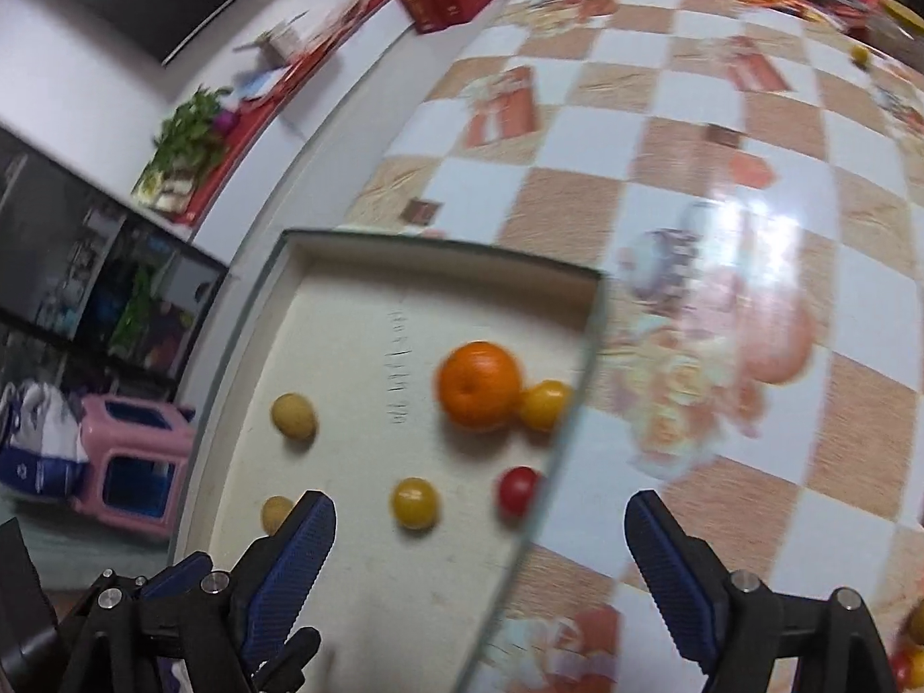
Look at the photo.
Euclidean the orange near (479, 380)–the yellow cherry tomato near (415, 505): 6.2 centimeters
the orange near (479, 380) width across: 3.5 centimeters
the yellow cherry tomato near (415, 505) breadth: 2.2 centimeters
